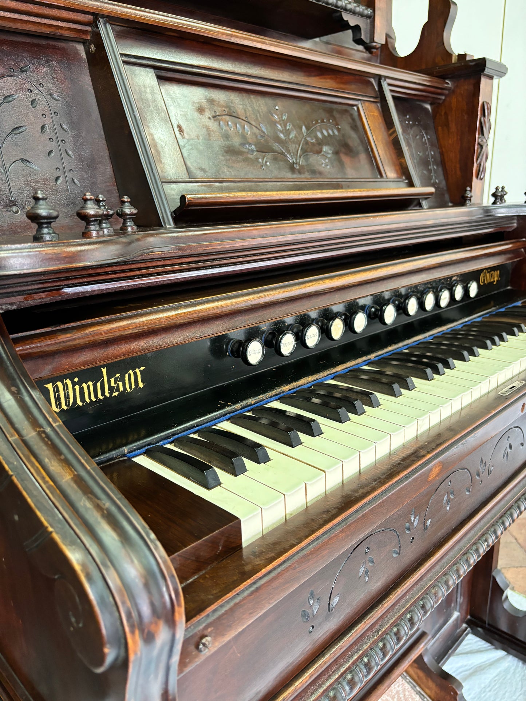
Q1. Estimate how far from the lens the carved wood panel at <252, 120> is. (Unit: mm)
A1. 923

